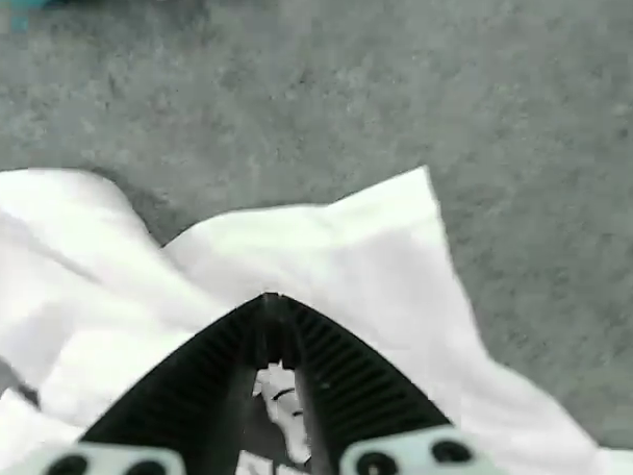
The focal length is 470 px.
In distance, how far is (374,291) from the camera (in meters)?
0.20

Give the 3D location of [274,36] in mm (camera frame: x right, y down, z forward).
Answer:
(-14, -67, 158)

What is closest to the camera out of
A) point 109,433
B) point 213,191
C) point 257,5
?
point 109,433

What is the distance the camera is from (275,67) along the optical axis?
0.16 metres

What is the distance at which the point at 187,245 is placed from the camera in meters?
0.19

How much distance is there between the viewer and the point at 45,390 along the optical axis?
20.5 centimetres

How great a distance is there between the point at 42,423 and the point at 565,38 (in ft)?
0.85

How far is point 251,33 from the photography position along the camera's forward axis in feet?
0.52

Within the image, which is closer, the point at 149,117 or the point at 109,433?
the point at 109,433

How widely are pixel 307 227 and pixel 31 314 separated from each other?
119mm

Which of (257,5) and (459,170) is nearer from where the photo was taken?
(257,5)

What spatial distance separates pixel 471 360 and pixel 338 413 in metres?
0.14

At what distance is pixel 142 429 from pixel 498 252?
15.6 centimetres

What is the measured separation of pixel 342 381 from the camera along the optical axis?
0.318ft

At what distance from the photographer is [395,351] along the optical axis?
0.21 metres

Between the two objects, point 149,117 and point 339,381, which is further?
point 149,117

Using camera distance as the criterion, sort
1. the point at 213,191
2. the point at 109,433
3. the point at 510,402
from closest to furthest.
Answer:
1. the point at 109,433
2. the point at 213,191
3. the point at 510,402

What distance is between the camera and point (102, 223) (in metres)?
0.18

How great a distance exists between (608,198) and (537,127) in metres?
0.04

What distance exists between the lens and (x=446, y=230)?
0.624 feet

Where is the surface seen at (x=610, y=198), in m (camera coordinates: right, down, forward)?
(0.114, -0.015, 0.188)

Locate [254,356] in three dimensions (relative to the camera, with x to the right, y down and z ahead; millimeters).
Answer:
(-15, 29, 116)

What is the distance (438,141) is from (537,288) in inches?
3.10
